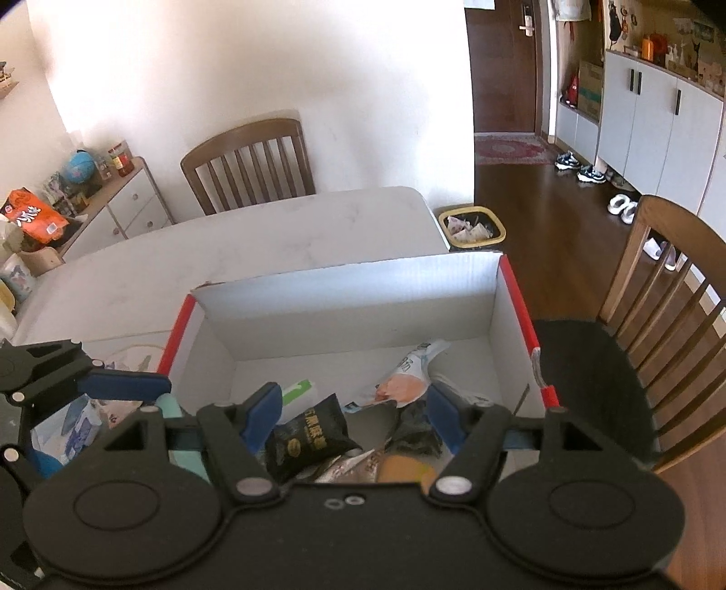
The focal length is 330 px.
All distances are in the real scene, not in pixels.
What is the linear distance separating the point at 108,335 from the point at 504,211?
1.721 m

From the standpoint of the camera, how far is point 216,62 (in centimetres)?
79.5

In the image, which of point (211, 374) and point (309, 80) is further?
point (309, 80)

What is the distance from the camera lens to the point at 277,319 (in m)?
0.302

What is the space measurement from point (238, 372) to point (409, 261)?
205 mm

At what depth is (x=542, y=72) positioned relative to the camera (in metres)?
1.756

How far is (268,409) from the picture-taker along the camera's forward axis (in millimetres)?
113

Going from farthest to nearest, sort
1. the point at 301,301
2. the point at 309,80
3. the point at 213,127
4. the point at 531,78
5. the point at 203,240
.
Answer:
1. the point at 531,78
2. the point at 213,127
3. the point at 309,80
4. the point at 203,240
5. the point at 301,301

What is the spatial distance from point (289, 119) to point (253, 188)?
0.961ft

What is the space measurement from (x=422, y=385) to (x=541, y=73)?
2725 mm

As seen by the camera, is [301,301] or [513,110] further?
[513,110]

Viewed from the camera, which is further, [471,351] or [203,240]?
[203,240]

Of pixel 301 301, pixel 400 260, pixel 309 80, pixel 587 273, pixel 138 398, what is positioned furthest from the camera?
pixel 587 273

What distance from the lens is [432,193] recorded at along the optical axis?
47.19 inches

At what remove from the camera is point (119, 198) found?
0.901m

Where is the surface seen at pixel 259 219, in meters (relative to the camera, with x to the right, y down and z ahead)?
(-0.159, -0.155, 0.536)

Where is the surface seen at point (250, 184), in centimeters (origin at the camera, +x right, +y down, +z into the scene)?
(-37.0, -45.4, 109.7)

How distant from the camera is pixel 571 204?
60.62 inches

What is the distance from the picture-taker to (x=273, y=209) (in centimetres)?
55.1

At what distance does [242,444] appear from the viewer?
0.072 m

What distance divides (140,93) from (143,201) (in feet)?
1.366

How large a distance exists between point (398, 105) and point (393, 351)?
95.0 centimetres

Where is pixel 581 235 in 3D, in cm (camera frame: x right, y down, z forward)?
(112.5, -38.5, 138.4)
